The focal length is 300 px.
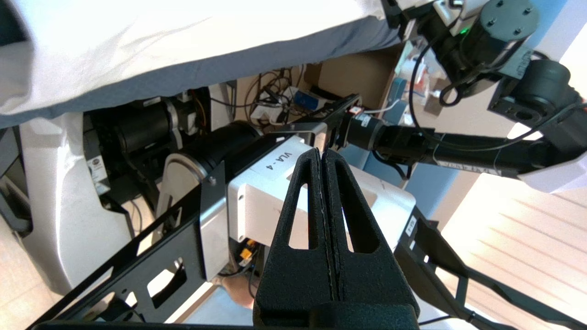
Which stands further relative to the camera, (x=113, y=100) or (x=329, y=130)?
(x=329, y=130)

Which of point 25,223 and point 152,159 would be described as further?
point 152,159

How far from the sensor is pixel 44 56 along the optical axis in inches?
4.38

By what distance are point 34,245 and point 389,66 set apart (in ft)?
4.323

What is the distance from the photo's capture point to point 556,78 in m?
0.356

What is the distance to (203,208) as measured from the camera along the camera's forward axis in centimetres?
40.2

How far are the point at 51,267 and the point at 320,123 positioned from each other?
0.633 meters

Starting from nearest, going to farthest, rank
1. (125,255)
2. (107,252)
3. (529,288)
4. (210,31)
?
(210,31), (125,255), (107,252), (529,288)

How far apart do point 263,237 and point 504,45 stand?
0.409 meters

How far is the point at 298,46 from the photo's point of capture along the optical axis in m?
0.411

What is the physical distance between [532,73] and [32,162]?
29.56 inches

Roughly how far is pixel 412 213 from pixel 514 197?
1517 mm

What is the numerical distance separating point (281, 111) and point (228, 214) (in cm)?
118.8

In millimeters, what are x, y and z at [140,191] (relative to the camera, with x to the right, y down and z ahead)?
(-385, 61, 753)

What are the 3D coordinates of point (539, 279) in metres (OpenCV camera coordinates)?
(1.391, 0.638, 1.685)

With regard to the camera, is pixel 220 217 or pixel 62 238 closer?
pixel 220 217

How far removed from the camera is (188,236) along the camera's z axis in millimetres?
386

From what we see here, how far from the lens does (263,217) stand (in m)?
0.469

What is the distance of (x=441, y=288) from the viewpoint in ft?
1.328

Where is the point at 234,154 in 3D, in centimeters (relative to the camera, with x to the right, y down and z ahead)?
(-10.3, -2.3, 52.2)

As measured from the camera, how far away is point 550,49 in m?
1.275

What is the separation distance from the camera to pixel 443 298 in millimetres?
406

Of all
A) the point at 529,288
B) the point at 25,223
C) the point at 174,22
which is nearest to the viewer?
the point at 174,22
